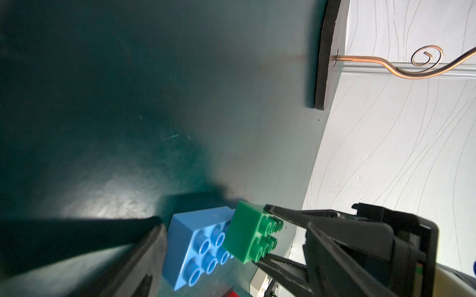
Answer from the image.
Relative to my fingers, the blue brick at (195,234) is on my left.
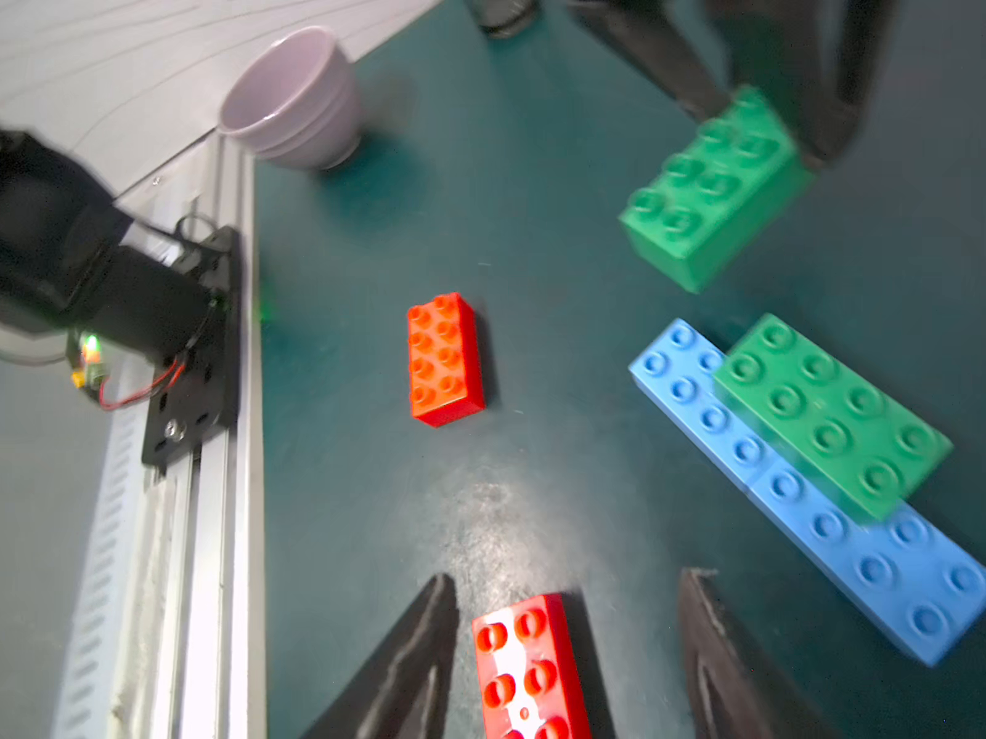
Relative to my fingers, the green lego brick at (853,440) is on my right.
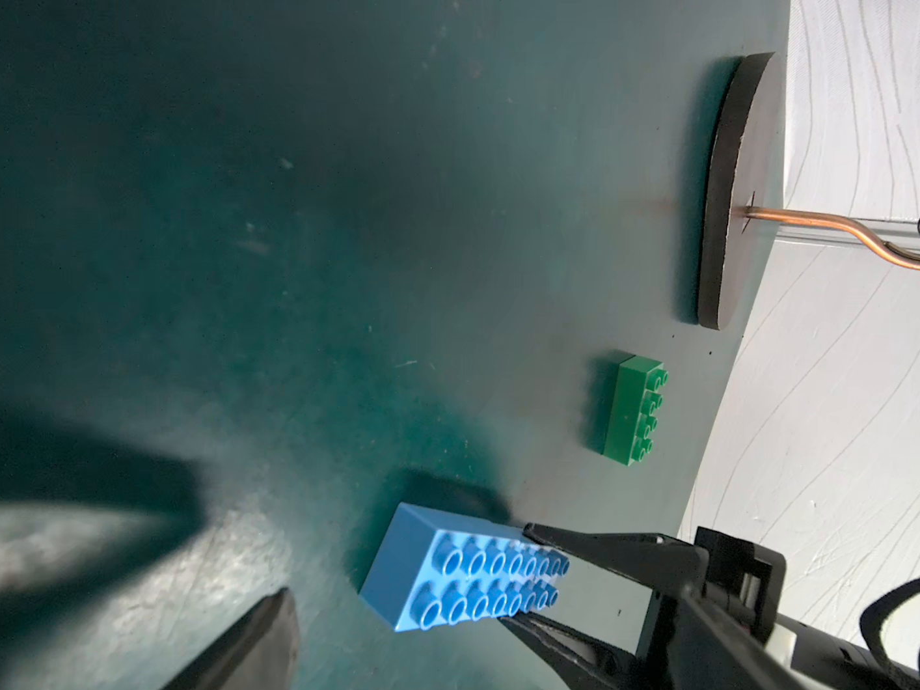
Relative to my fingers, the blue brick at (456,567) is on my left.
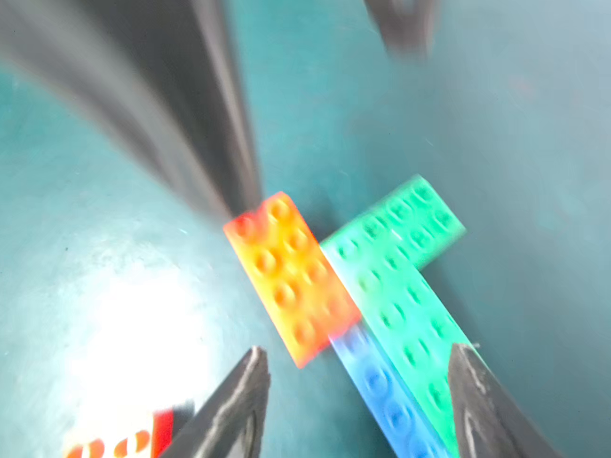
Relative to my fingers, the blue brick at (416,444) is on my right.
